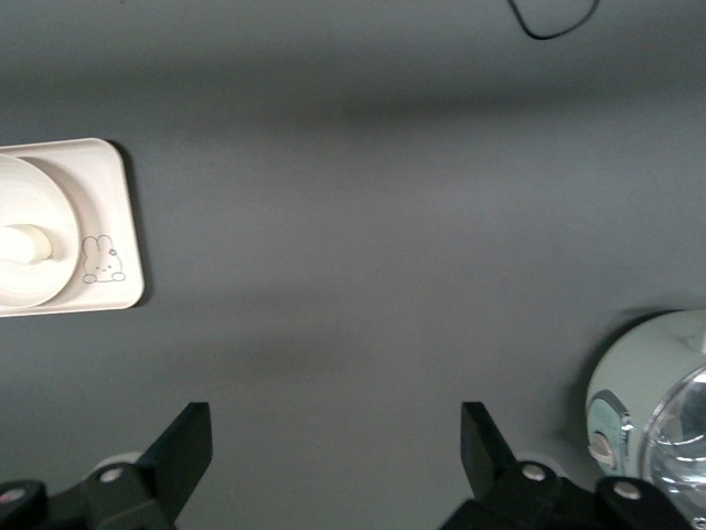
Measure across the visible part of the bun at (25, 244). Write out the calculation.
True size ≈ 5.1 cm
Edge pixels: (25, 224), (25, 263)
Size in the image = 263 - 224 = 39 px
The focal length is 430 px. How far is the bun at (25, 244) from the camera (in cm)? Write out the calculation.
Depth = focal length * true size / size in the image = 430 * 5.1 / 39 = 56.2 cm
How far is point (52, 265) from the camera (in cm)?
57.7
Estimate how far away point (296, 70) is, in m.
0.51
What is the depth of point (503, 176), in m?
0.52
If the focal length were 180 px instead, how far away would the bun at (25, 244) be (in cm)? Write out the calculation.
Depth = focal length * true size / size in the image = 180 * 5.1 / 39 = 23.5 cm
